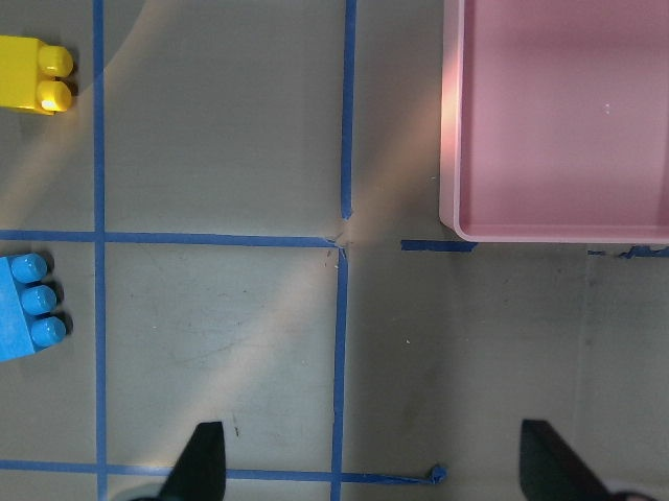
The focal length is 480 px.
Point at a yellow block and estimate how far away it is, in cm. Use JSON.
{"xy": [31, 63], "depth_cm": 43.0}
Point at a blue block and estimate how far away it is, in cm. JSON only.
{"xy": [28, 331], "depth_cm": 45.3}
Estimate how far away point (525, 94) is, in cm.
45.6
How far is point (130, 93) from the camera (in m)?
0.464
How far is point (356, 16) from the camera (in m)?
0.456
